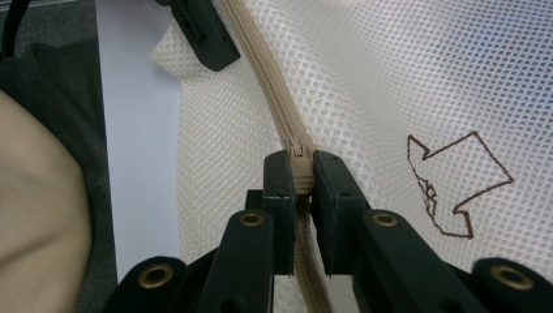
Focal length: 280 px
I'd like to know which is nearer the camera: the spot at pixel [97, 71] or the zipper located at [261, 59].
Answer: The zipper located at [261, 59].
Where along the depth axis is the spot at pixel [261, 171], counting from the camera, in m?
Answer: ~0.132 metres.
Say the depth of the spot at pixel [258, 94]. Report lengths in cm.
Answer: ~14.4 centimetres.
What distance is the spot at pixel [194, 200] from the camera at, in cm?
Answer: ~15.0 centimetres.
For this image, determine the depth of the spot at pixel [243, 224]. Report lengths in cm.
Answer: ~6.7 centimetres.
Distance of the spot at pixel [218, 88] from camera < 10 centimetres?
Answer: No.
